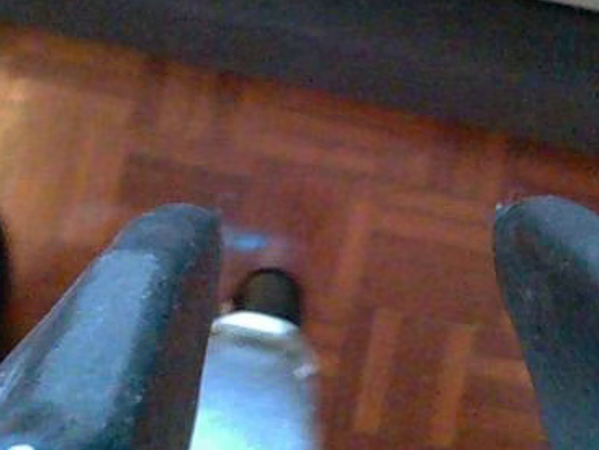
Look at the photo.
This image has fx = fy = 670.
* **pixel column 393, row 192 vs pixel column 154, row 364 nearer:** pixel column 154, row 364
* **depth at pixel column 341, row 292:** 69 cm
* **distance camera to pixel column 373, row 336:** 69 cm
* **pixel column 337, row 283 z-depth:** 69 cm
* **measured distance pixel column 373, row 336 to pixel column 341, row 292:** 6 cm
